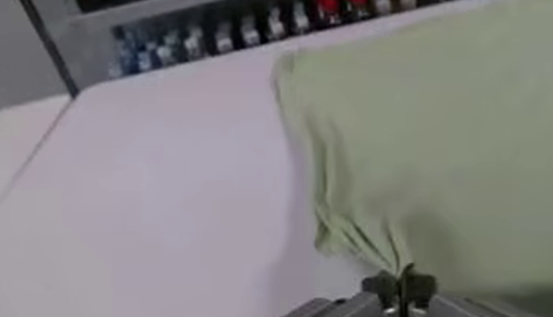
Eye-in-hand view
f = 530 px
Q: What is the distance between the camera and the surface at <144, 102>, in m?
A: I'd say 0.647 metres.
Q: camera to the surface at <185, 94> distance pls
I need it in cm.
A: Approximately 63.6 centimetres.
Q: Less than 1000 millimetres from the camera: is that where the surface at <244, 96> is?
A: yes
